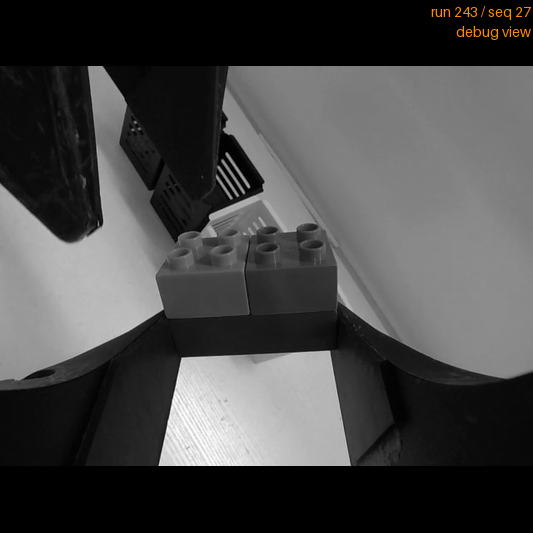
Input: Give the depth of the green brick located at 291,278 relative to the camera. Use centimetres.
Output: ~11.5 centimetres.
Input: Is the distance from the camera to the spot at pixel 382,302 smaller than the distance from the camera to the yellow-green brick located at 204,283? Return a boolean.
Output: False
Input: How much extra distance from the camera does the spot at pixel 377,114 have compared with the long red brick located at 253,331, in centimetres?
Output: ~31.7 centimetres.
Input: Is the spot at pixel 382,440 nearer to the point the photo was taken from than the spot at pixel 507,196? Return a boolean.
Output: True
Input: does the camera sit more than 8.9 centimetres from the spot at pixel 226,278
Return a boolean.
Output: True
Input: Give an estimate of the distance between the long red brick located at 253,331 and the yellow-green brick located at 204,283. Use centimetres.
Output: ~2.7 centimetres.
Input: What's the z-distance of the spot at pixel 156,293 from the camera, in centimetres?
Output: ~37.0 centimetres.
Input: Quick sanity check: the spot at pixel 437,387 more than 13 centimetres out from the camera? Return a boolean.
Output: False
